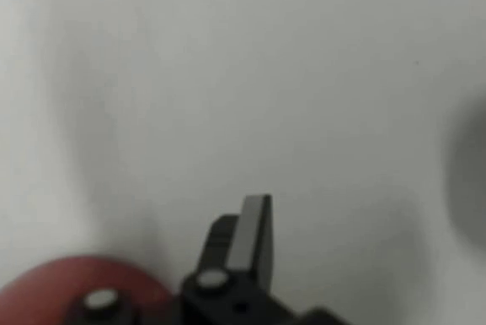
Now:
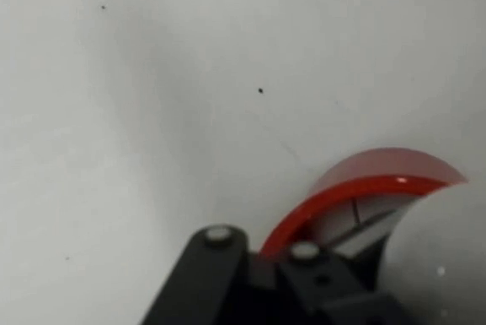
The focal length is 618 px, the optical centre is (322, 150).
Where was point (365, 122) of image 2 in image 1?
[39, 237]
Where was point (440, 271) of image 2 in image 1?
moved
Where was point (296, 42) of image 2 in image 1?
out of view
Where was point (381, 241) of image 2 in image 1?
on the gripper
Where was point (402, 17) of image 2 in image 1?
[88, 121]
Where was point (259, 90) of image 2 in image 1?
out of view
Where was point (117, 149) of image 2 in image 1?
out of view
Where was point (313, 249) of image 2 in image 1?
on the gripper
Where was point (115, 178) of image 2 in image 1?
out of view
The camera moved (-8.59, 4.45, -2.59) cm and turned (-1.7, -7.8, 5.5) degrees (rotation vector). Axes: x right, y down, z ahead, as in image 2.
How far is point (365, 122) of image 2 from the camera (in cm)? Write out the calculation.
Same point in image 1: (39, 237)
Lens distortion: small
Corrected for the turn = (39, 237) rotated by (1.7, 7.8, -5.5) degrees = (144, 236)
Parallax in x = 144 - 365 = -221 px
Pixels from centre = 144 - 322 = -178 px
Depth = (focal length * move right - pixels from centre * move ahead) / parallax = (618 * (-8.59) - (-178) * (-2.59)) / (-221) = (-5308.62 - 461.02) / (-221) = -5769.64 / (-221) = 26.1 cm
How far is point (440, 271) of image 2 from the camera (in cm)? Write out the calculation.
Same point in image 1: it moved, so can't triangulate
Depth ≈ 12.3 cm
